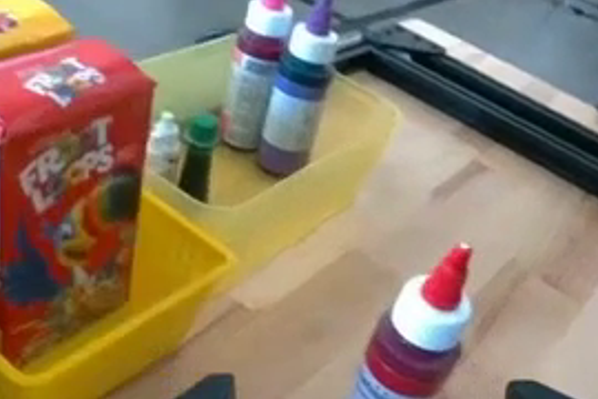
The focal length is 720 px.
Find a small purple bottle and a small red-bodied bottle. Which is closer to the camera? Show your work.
Small purple bottle: at (304, 76), depth: about 42.8 cm
Small red-bodied bottle: at (413, 353), depth: about 26.5 cm
Compare the depths: 26.5 < 42.8
Answer: small red-bodied bottle
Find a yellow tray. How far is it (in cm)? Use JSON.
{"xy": [38, 397], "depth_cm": 25.7}
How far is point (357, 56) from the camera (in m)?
0.623
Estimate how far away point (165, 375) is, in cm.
33.0
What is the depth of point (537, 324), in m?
0.430
